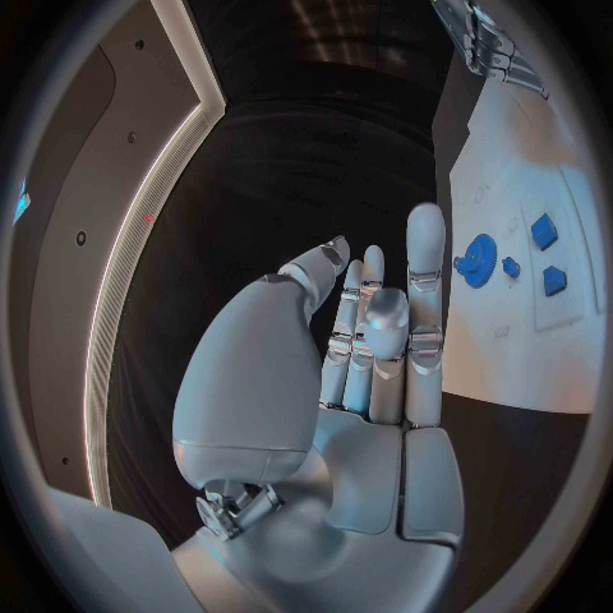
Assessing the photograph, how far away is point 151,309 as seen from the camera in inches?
29.04

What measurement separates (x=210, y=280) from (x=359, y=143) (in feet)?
2.779

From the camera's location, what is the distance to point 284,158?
2.445 ft

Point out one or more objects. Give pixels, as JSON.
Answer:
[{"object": "gear", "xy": [479, 261]}]

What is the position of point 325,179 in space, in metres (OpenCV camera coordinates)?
(0.069, -0.428, 0.656)

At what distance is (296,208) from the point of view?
653 millimetres

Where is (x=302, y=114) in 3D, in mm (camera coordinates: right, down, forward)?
(-39, -944, 816)

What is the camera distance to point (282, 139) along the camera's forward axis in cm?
78.8

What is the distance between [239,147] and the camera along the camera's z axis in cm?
88.6

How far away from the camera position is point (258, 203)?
71.0cm

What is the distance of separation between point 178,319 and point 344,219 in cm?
80.5

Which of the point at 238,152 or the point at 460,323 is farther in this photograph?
the point at 238,152

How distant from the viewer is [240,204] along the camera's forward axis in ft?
2.422

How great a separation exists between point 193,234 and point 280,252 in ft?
1.810

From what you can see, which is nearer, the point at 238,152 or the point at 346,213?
the point at 346,213

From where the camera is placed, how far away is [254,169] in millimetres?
776

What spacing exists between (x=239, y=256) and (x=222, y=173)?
1.848ft

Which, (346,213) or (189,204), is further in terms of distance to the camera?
(189,204)
